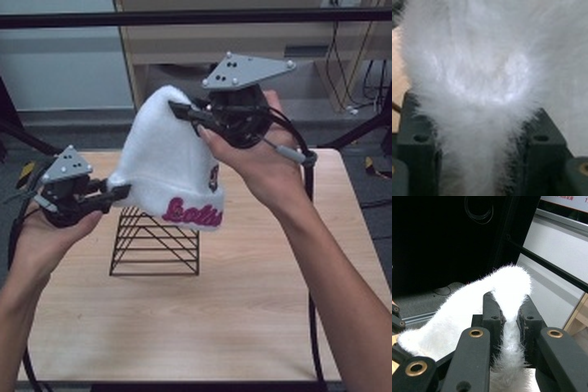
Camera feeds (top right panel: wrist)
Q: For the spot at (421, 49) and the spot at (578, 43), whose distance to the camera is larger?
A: the spot at (578, 43)
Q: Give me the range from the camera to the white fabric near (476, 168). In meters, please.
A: 0.09 m
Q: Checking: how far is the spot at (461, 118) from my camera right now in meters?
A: 0.08 m
